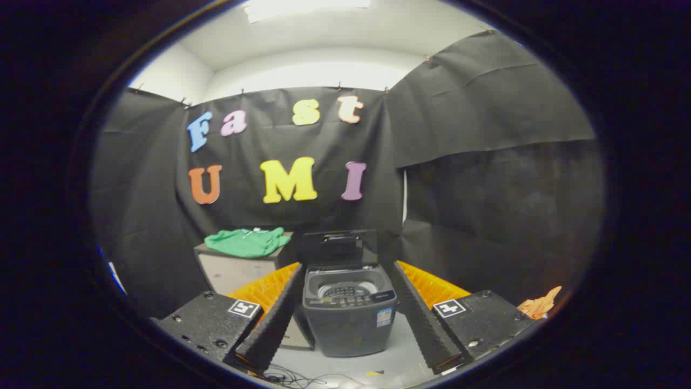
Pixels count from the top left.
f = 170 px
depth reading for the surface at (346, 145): 45.3 inches
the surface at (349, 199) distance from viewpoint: 47.7 inches
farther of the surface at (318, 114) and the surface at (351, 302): the surface at (318, 114)
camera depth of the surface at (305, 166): 42.6 inches
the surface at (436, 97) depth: 26.6 inches
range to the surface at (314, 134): 42.7 inches
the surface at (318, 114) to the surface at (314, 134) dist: 7.2 inches
